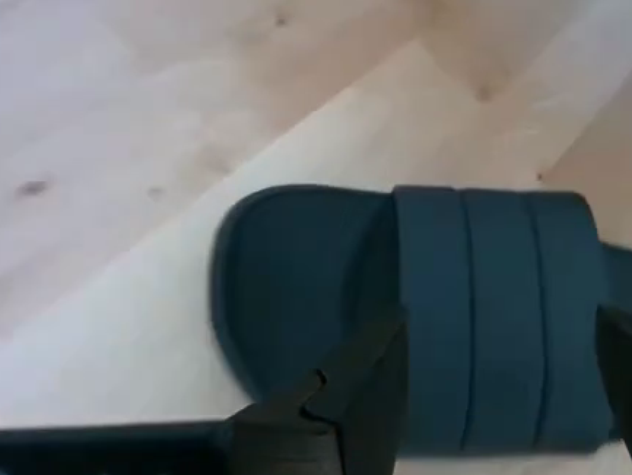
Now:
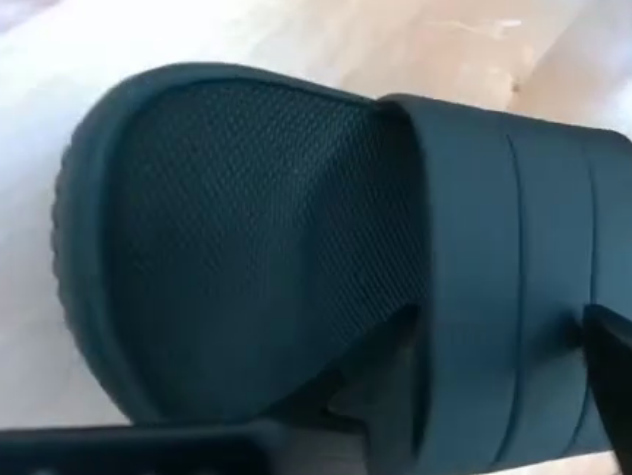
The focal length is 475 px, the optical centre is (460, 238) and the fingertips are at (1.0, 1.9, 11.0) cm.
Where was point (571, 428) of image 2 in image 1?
[532, 424]
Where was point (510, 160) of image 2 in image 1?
[462, 219]
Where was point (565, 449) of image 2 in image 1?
[533, 444]
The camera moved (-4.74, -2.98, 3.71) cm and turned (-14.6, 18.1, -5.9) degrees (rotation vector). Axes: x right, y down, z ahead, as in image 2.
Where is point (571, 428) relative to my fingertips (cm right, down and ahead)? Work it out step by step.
Same point in image 1: (532, 424)
Lens distortion: small
Corrected for the turn = (532, 424) rotated by (14.6, -18.1, 5.9) degrees = (368, 293)
Shift in x = 368 - 571 = -203 px
Pixels from centre = 368 - 460 = -92 px
Depth = (focal length · move right - pixels from centre · move ahead) / shift = (475 · (-4.74) - (-92) · 3.71) / (-203) = (-2251.5 - (-341.32)) / (-203) = -1910.18 / (-203) = 9.4 cm
Right of the camera = (x - centre x) · depth / focal length = (571 - 460) · 9.4 / 475 = 2.2 cm
Down from the camera = (y - centre y) · depth / focal length = (428 - 238) · 9.4 / 475 = 3.8 cm
Offset = (right, down, depth) - fingertips = (2.2, 3.8, 9.4) - (1.0, 1.9, 11.0) = (1.2, 1.9, -1.6) cm
Would closing now pinch that exact spot? maybe
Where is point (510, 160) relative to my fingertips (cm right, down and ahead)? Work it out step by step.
Same point in image 1: (462, 219)
Lens distortion: small
Corrected for the turn = (462, 219) rotated by (14.6, -18.1, 5.9) degrees = (312, 81)
Shift in x = 312 - 510 = -198 px
Pixels from centre = 312 - 460 = -148 px
Depth = (focal length · move right - pixels from centre · move ahead) / shift = (475 · (-4.74) - (-148) · 3.71) / (-198) = (-2251.5 - (-549.08)) / (-198) = -1702.42 / (-198) = 8.6 cm
Right of the camera = (x - centre x) · depth / focal length = (510 - 460) · 8.6 / 475 = 0.9 cm
Down from the camera = (y - centre y) · depth / focal length = (160 - 238) · 8.6 / 475 = -1.4 cm
Offset = (right, down, depth) - fingertips = (0.9, -1.4, 8.6) - (1.0, 1.9, 11.0) = (-0.1, -3.3, -2.4) cm
Would closing now pinch that exact spot? no
